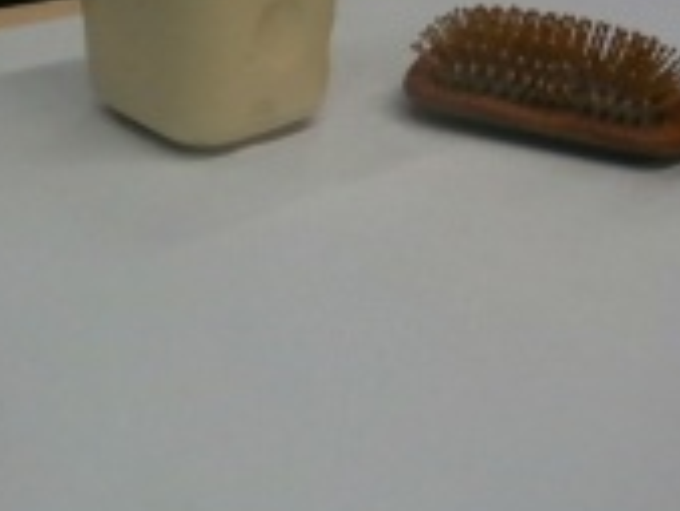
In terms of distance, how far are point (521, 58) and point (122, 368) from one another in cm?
22.5

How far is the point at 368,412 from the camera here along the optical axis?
228mm

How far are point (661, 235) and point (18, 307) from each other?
228 millimetres

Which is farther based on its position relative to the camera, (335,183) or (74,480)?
(335,183)

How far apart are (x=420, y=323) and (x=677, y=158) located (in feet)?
0.615

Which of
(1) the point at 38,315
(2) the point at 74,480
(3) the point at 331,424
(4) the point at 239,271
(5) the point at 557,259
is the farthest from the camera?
(5) the point at 557,259

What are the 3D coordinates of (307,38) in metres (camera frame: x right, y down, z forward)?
(-0.013, -0.087, 0.355)

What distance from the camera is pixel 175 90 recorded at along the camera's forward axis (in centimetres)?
33.7

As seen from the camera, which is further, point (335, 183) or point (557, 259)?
point (335, 183)

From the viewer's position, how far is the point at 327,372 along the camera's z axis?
9.52 inches

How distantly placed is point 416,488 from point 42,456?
0.089 m

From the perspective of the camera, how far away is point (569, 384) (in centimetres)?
24.7

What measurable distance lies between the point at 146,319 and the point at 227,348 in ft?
0.090

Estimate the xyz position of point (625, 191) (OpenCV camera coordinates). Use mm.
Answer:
(116, -26, 360)

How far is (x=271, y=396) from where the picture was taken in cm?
23.1

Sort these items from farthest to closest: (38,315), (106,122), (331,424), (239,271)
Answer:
(106,122) → (239,271) → (38,315) → (331,424)

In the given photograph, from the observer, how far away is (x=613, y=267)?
12.03 inches

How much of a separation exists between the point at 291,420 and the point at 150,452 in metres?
0.037

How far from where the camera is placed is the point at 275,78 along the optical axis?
35.2 centimetres

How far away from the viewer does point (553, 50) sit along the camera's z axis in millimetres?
377

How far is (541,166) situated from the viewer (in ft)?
1.225

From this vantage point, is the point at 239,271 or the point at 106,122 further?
the point at 106,122

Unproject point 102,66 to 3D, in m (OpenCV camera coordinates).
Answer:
(-0.098, -0.078, 0.361)
